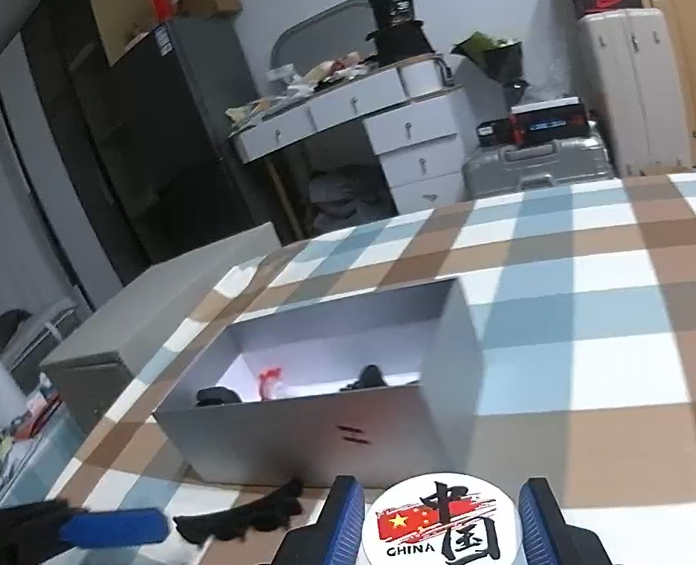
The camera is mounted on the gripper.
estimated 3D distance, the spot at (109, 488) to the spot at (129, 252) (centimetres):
266
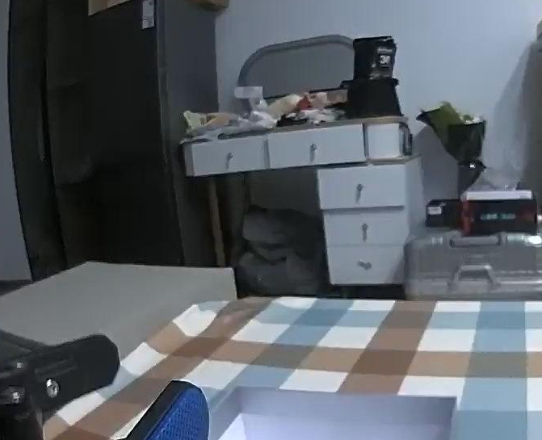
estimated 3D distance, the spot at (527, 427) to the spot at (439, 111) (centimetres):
165
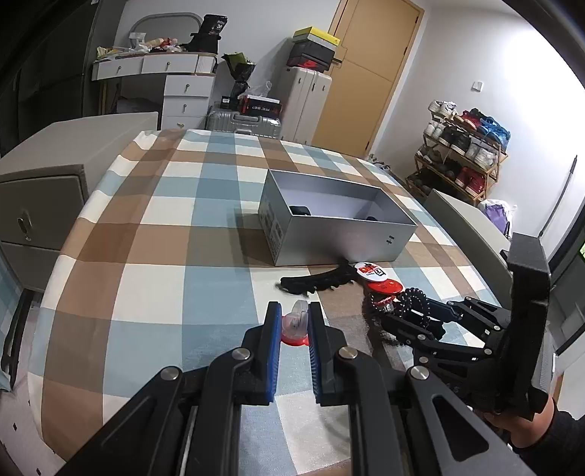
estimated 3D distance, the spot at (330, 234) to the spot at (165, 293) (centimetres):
17
